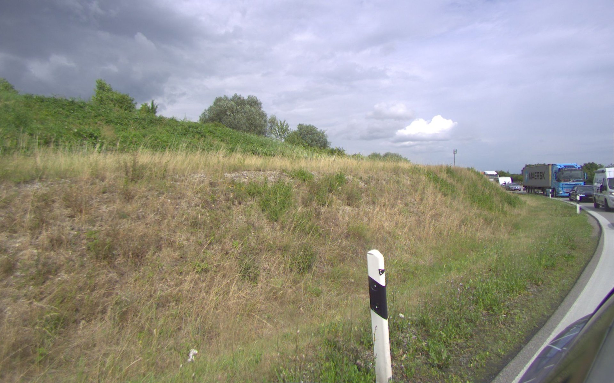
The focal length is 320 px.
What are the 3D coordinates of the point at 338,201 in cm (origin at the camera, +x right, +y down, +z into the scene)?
(100, 36, 893)

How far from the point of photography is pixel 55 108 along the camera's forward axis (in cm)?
1684

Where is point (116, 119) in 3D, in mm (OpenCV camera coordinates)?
(-10781, -3800, 18326)

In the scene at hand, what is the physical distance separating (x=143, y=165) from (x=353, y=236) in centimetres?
499

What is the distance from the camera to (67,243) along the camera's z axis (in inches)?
185

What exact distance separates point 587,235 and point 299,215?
918 centimetres

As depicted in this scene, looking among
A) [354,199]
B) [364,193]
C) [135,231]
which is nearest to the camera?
[135,231]

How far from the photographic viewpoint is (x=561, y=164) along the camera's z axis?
37.2 meters

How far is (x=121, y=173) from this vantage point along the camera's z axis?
6.47 metres

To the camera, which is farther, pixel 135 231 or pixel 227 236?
pixel 227 236

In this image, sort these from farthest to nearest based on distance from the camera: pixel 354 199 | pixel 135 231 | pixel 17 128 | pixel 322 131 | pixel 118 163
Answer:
pixel 322 131
pixel 17 128
pixel 354 199
pixel 118 163
pixel 135 231

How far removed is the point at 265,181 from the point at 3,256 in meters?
5.17

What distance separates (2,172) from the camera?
17.7ft

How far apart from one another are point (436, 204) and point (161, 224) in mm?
10701

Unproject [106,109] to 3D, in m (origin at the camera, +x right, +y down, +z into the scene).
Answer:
(-12.20, -4.71, 19.75)

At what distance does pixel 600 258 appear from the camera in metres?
6.62

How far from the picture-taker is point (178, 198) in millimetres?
6508

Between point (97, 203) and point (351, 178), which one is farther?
point (351, 178)

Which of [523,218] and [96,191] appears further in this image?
[523,218]

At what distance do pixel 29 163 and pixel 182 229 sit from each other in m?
3.90

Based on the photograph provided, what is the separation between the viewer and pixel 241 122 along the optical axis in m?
63.2

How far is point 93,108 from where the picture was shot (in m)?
18.8

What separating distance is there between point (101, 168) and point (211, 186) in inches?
85.5
